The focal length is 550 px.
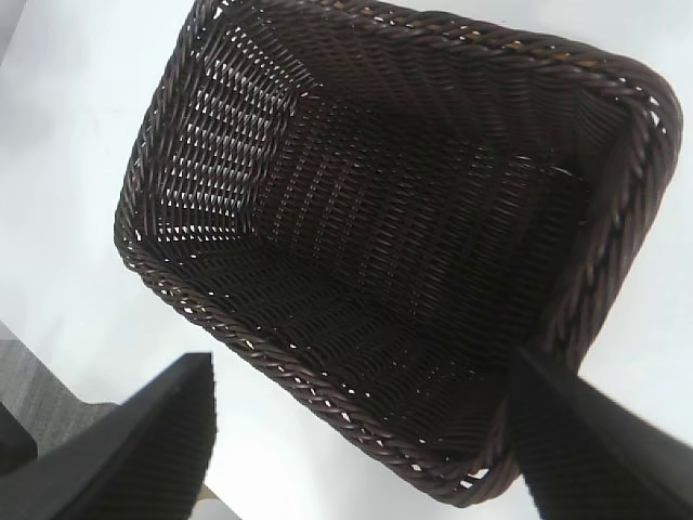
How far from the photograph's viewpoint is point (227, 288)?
33.3 centimetres

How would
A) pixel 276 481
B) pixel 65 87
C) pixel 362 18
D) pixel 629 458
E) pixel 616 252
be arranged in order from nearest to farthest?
pixel 629 458 < pixel 616 252 < pixel 362 18 < pixel 276 481 < pixel 65 87

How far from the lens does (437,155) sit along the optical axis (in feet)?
1.17

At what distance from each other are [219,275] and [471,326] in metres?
0.16

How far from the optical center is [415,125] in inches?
14.35

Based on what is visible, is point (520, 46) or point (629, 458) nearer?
point (629, 458)

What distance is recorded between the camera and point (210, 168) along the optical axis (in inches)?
15.24

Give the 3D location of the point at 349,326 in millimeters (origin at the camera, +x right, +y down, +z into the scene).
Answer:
(-1, 46, 326)

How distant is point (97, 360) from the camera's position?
47.3 cm

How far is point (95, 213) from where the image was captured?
515mm

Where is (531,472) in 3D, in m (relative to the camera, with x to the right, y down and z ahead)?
(0.035, 0.044, 0.109)

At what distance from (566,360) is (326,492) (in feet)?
0.69

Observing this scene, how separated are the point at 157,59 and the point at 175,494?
501mm

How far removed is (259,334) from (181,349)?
171mm

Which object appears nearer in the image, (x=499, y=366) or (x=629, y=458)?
(x=629, y=458)

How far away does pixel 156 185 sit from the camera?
0.37 m

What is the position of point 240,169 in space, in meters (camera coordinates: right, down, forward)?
(-0.079, -0.057, 0.403)

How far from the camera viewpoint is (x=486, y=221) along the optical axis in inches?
13.14

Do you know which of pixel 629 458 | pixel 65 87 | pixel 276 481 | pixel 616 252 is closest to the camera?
pixel 629 458

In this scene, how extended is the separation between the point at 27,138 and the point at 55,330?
0.726ft

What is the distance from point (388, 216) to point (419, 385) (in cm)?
12.2

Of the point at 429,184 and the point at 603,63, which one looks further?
the point at 429,184

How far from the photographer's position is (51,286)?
1.707ft
